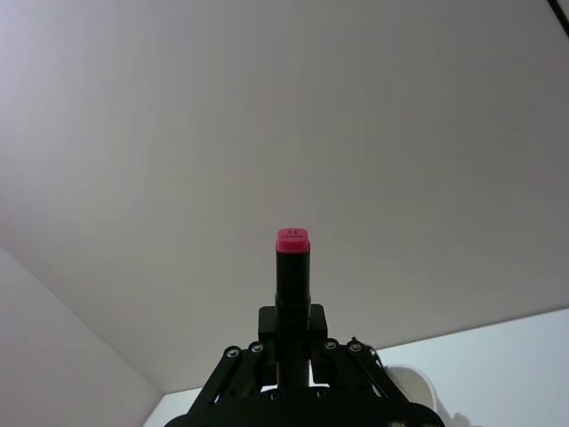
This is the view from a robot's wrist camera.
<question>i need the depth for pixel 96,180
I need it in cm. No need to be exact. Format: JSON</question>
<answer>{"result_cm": 52}</answer>
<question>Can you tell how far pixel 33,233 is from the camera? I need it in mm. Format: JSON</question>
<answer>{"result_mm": 694}</answer>
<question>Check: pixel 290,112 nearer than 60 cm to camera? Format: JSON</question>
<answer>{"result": true}</answer>
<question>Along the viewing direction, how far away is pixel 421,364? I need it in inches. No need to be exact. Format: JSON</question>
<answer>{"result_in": 16}</answer>
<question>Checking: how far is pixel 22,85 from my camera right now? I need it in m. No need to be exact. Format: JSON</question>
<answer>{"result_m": 0.47}</answer>
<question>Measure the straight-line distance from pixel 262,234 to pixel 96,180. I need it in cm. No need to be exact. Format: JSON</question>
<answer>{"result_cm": 27}</answer>
